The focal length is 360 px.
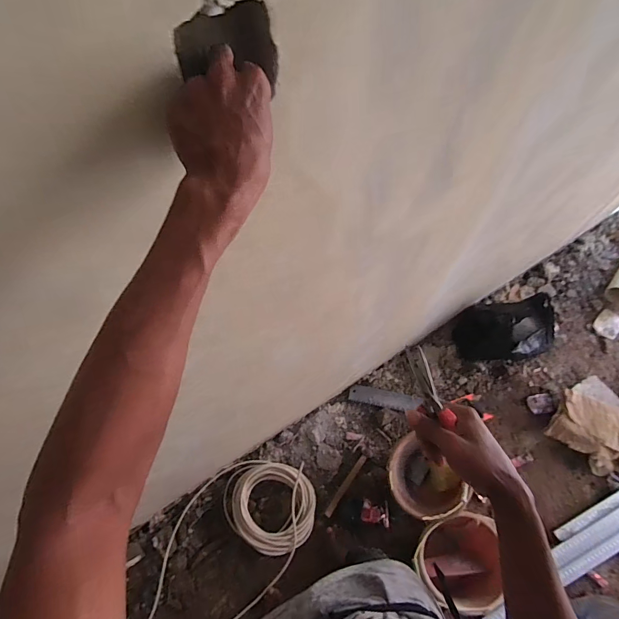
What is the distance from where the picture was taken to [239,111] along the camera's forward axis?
27.2 cm

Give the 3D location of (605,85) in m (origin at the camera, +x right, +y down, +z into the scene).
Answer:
(0.574, -0.432, 0.742)

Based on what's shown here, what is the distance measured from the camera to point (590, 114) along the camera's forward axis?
82.6 cm

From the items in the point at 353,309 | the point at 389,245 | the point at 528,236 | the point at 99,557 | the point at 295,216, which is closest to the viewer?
the point at 99,557

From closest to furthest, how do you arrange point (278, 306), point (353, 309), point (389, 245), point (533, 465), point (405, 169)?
1. point (405, 169)
2. point (278, 306)
3. point (389, 245)
4. point (353, 309)
5. point (533, 465)

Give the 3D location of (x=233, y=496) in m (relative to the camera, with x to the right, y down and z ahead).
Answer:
(-0.280, 0.690, 1.297)

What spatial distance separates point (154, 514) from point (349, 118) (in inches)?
56.59

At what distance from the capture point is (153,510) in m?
1.289

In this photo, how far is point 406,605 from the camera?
464mm

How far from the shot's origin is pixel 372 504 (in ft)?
4.287

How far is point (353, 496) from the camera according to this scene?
4.356ft

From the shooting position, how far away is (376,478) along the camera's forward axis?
4.457 feet

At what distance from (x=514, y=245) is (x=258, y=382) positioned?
3.198 feet

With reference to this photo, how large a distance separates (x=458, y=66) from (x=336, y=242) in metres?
0.268

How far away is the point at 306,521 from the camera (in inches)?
49.47

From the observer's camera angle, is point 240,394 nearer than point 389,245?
No

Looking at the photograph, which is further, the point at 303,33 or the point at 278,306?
the point at 278,306

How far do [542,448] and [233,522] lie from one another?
1.225m

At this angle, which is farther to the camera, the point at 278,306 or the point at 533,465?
the point at 533,465

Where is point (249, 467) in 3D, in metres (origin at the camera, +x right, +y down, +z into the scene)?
(-0.236, 0.619, 1.383)

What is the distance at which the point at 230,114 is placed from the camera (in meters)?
0.272

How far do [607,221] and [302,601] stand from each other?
2.317 meters

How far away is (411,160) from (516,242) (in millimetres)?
879
